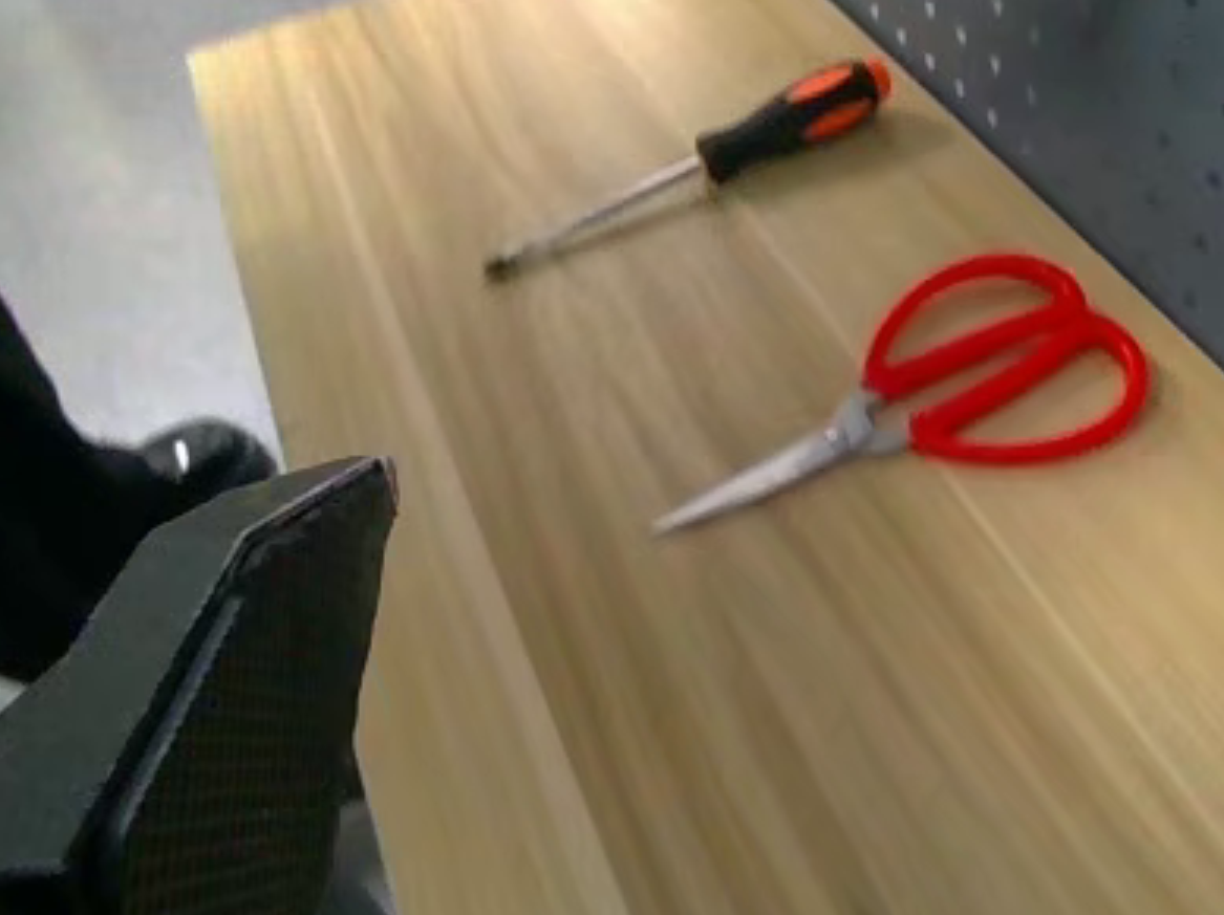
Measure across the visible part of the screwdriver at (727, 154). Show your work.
True span ≈ 18.0 cm
Edge pixels: (486, 275), (888, 74)
Span in the image = √((888 − 486)² + (275 − 74)²) = 449 px
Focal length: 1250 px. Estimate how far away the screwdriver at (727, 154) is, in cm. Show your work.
Depth = focal length × true span / span in the image = 1250 × 18.0 / 449 = 50.1 cm
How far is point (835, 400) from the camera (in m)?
0.41
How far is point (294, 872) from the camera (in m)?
0.08
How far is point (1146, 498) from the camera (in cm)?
36.8
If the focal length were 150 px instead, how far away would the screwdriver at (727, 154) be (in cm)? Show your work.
Depth = focal length × true span / span in the image = 150 × 18.0 / 449 = 6.0 cm
